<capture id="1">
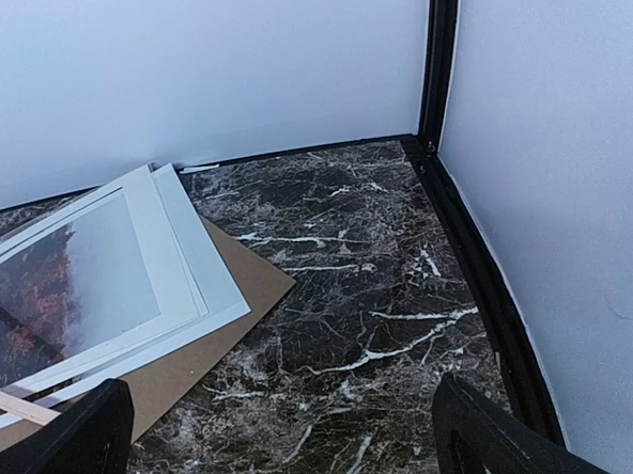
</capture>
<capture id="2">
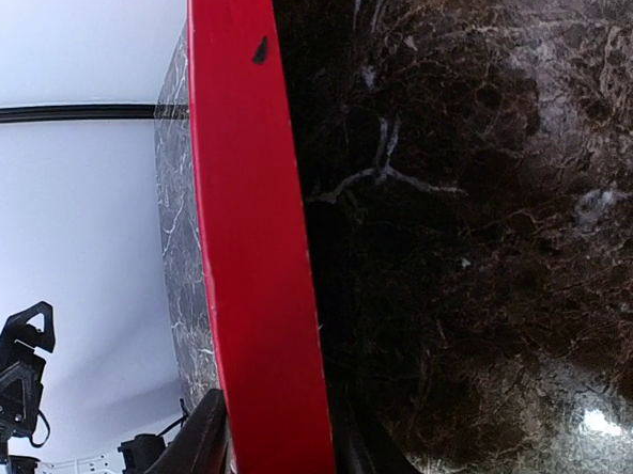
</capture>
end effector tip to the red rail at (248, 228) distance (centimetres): 5.3
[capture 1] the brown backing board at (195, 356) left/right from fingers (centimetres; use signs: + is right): -8.9
